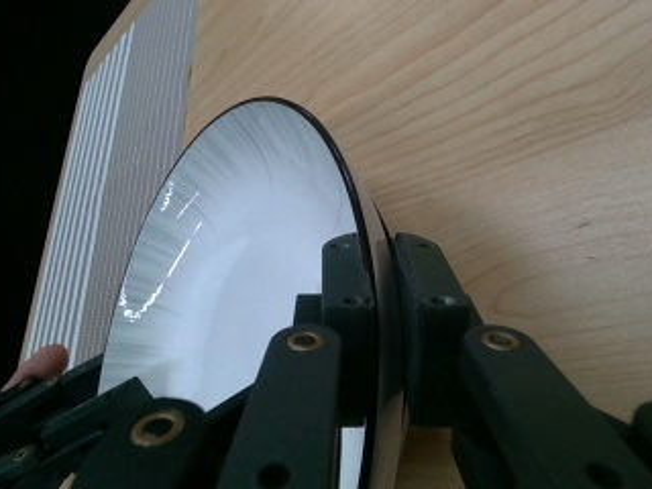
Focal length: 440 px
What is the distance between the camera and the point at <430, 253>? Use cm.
9.5 cm.
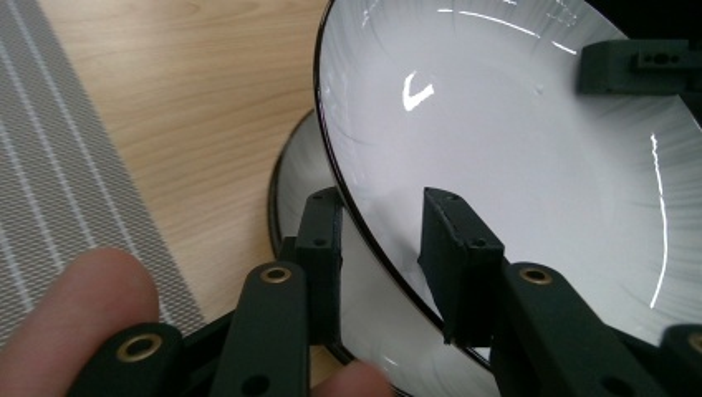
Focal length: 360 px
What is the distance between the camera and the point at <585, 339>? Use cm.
5.4 cm.
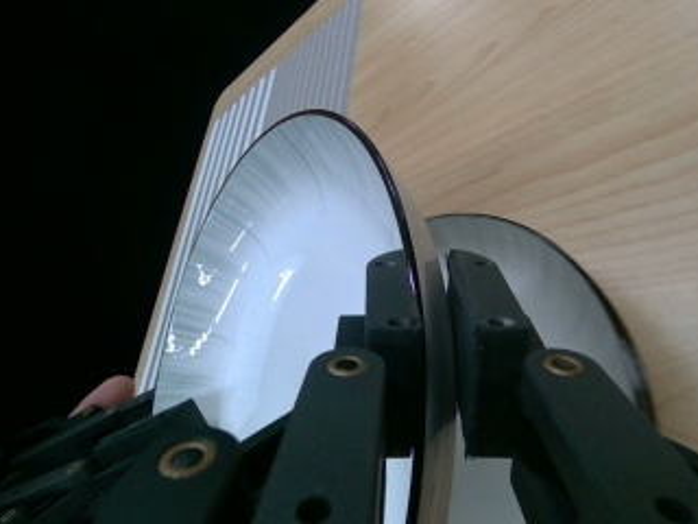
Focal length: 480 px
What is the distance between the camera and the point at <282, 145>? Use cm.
18.9 cm.
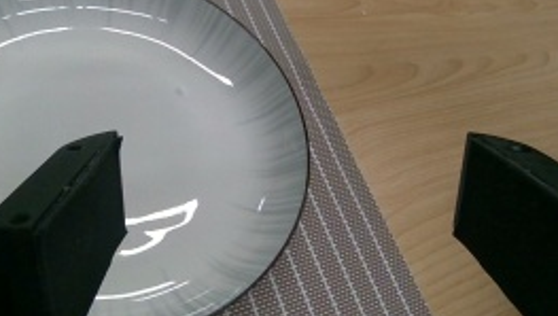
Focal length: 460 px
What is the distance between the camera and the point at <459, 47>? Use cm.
36.8 cm.
